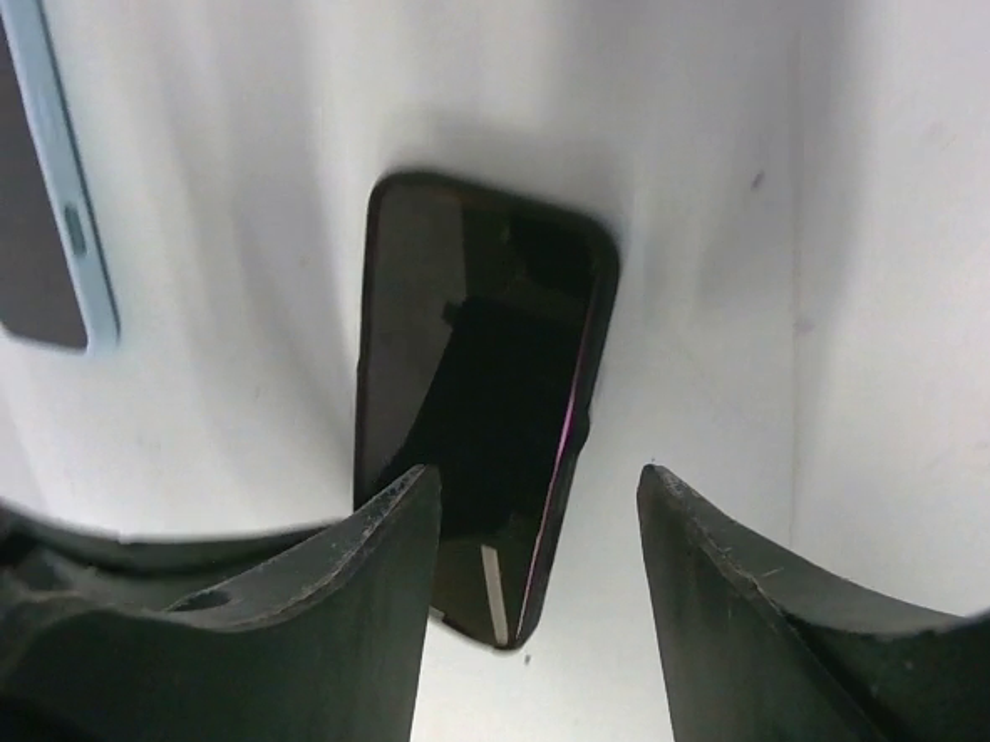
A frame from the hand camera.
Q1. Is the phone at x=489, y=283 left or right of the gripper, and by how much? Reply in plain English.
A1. 0.014 metres to the left or so.

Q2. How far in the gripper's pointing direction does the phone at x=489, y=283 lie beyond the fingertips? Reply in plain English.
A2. About 0.062 metres, forward only.

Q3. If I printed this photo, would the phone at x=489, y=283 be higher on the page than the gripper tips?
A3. Yes.

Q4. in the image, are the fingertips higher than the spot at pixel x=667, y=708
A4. Yes.

